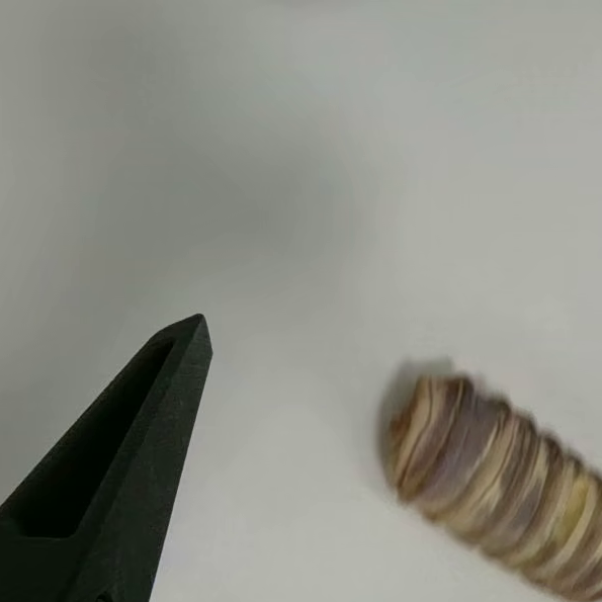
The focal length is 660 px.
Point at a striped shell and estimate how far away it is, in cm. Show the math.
Pixel: (510, 489)
Opposite edges: (470, 546), (550, 433)
Size in the image = sqrt((550 - 470)^2 + (546 - 433)^2) = 138 px
True size ≈ 6.9 cm
Distance from the camera = focal length * true size / size in the image = 660 * 6.9 / 138 = 33.0 cm
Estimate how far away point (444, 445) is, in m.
0.302
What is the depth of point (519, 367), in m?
0.369
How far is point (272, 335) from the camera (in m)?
0.310
